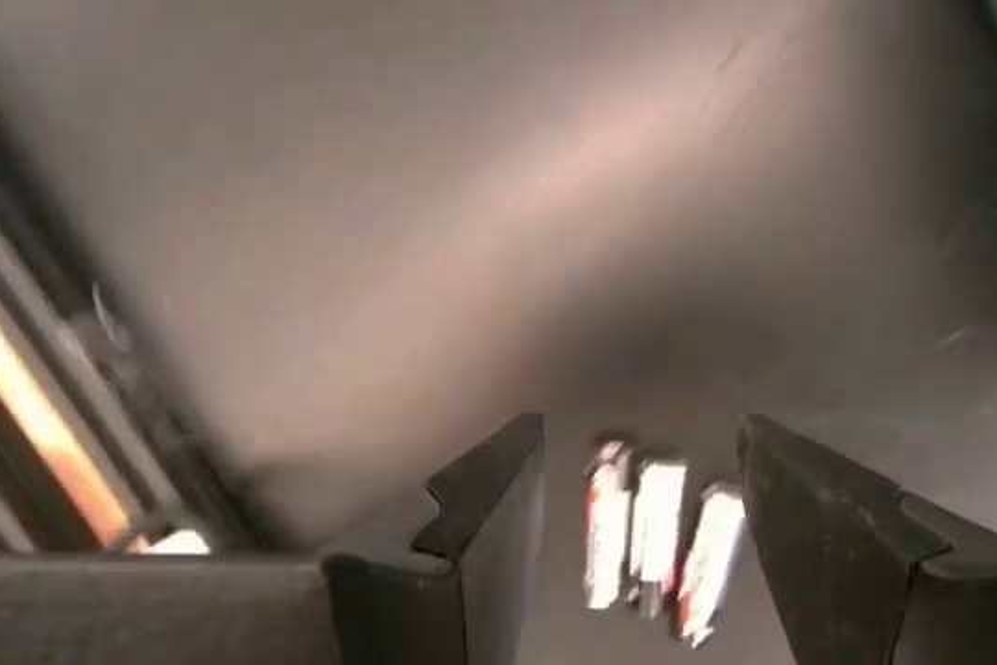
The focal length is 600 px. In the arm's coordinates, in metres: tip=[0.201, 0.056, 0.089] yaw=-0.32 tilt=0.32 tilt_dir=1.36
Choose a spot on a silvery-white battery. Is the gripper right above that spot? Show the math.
Silvery-white battery: pixel (663, 471)
Where the gripper would land: (627, 389)
Gap right in the picture: about 0.011 m
Gap up in the picture: about -0.027 m
Picture right, in the arm's axes = (cos(yaw), sin(yaw)) = (cos(-0.32), sin(-0.32)) = (0.949, -0.315)
Picture up, in the arm's axes = (-sin(yaw), cos(yaw)) = (0.315, 0.949)
Move = gap right * picture right + gap up * picture up = 0.011 * (0.949, -0.315) + (-0.027) * (0.315, 0.949) = (0.002, -0.029) m
New position = tip + move = (0.201, 0.056) + (0.002, -0.029) = (0.203, 0.027) m
Length of the move = sqrt(0.002^2 + (-0.029)^2) = 0.029 m
Lined up (within 0.02 m)? 0.029 >= 0.02, so no
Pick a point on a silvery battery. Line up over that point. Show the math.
Silvery battery: pixel (720, 519)
Where the gripper would land: (627, 389)
Gap right in the picture: about 0.030 m
Gap up in the picture: about -0.043 m
Picture right, in the arm's axes = (cos(yaw), sin(yaw)) = (cos(-0.32), sin(-0.32)) = (0.949, -0.315)
Picture up, in the arm's axes = (-sin(yaw), cos(yaw)) = (0.315, 0.949)
Move = gap right * picture right + gap up * picture up = 0.030 * (0.949, -0.315) + (-0.043) * (0.315, 0.949) = (0.015, -0.050) m
New position = tip + move = (0.201, 0.056) + (0.015, -0.050) = (0.216, 0.006) m
Length of the move = sqrt(0.015^2 + (-0.050)^2) = 0.052 m
Lined up before the move (within 0.02 m)? 0.052 >= 0.02, so no
